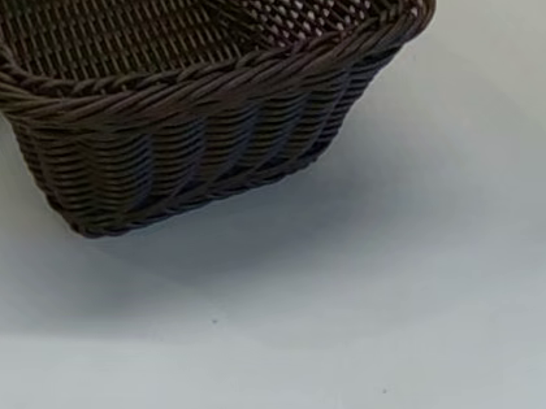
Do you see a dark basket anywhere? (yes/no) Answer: Yes
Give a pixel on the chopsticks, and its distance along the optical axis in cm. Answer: Not in the image
